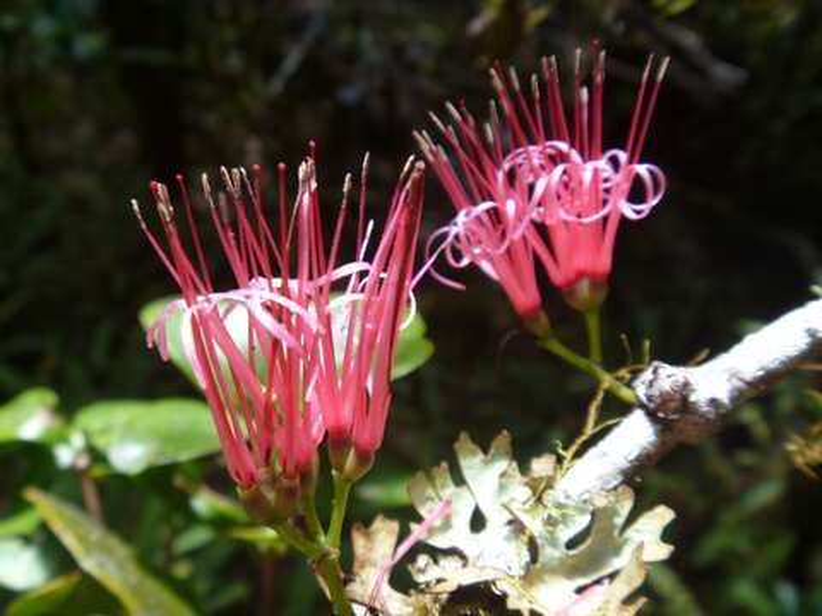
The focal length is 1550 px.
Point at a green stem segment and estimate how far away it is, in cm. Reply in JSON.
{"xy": [589, 368], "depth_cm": 18.1}
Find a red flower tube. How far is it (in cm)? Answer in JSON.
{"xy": [288, 322], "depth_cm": 15.8}
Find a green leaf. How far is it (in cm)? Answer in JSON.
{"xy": [403, 356], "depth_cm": 21.5}
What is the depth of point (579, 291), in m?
0.193
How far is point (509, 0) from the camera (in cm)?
26.4
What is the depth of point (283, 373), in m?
0.157
